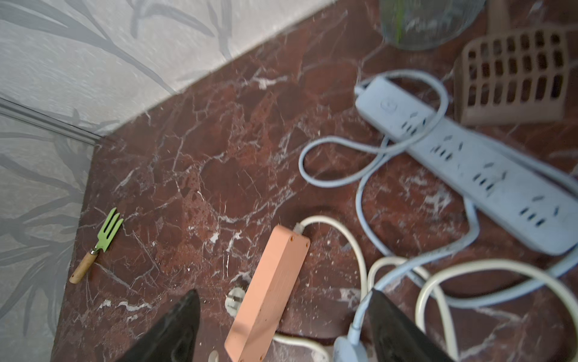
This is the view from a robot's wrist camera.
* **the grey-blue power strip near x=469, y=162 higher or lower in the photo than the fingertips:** higher
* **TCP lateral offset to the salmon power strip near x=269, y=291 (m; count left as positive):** +0.018
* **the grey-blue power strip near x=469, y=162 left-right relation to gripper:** right
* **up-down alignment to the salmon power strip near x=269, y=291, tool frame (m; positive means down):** +0.134
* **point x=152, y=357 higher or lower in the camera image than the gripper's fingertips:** lower
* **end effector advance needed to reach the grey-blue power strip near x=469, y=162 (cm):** 13.3
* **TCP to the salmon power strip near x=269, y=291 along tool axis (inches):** 4.1
